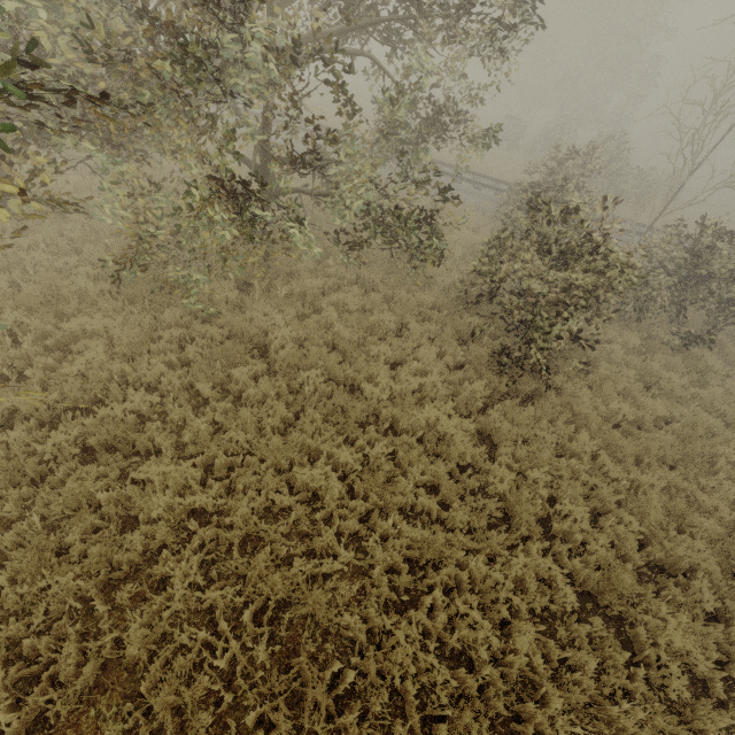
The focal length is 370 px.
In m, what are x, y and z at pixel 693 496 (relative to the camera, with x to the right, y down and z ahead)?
(6.16, 2.44, 6.95)

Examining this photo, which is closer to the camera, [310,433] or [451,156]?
[310,433]

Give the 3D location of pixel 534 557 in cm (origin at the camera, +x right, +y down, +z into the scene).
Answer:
(246, 279, 540)

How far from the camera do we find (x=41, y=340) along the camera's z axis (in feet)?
21.5

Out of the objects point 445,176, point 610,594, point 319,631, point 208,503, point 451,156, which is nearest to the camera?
point 319,631

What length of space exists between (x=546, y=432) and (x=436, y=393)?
2.20m

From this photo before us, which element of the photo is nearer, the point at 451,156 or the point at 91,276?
the point at 91,276

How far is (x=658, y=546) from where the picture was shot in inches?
239

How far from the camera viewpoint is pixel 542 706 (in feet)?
14.4

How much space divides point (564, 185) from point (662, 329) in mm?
5290

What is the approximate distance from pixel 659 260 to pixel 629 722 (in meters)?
10.8

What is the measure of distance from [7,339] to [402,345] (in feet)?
22.8

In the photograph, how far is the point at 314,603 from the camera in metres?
4.46

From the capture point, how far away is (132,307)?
729 cm

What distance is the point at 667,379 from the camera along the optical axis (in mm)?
9594

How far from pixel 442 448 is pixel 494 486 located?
3.47 feet

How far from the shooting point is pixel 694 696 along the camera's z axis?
485 cm

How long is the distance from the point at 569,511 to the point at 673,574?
6.06 ft

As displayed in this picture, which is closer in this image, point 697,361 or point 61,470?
point 61,470

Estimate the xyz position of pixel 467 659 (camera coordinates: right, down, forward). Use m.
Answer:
(1.27, 3.70, 4.65)

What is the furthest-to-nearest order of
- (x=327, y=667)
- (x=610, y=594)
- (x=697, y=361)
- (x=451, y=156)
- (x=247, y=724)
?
(x=451, y=156) → (x=697, y=361) → (x=610, y=594) → (x=327, y=667) → (x=247, y=724)

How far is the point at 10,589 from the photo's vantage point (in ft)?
13.2

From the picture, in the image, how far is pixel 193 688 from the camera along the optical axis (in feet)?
12.6
